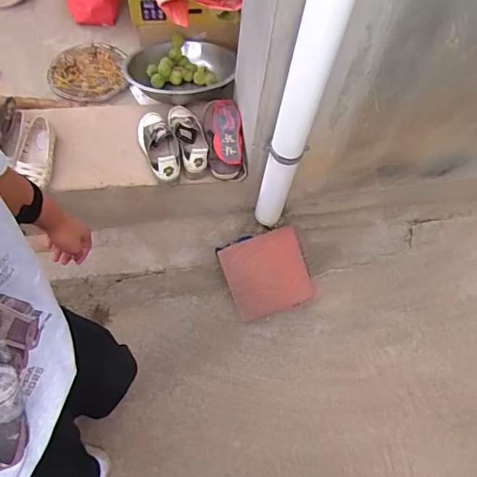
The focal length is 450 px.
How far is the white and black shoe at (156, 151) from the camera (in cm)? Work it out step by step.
Opposite edges: (144, 114), (176, 180)
Real span across the line of sight ≈ 19.1 cm
Span in pixels = √((176 − 144)² + (180 − 114)²) = 73 px
Distance = focal length × real span ÷ span in pixels = 450 × 19.1 ÷ 73 = 117.7 cm
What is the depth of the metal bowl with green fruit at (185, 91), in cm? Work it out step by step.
Opposite edges: (123, 70), (235, 70)
Real span across the line of sight ≈ 32.3 cm
Span in pixels = 235 − 123 = 112 px
Distance = focal length × real span ÷ span in pixels = 450 × 32.3 ÷ 112 = 129.8 cm
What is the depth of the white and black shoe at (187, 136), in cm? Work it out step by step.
Opposite edges: (177, 105), (201, 173)
Real span across the line of sight ≈ 19.1 cm
Span in pixels = √((201 − 177)² + (173 − 105)²) = 72 px
Distance = focal length × real span ÷ span in pixels = 450 × 19.1 ÷ 72 = 119.4 cm
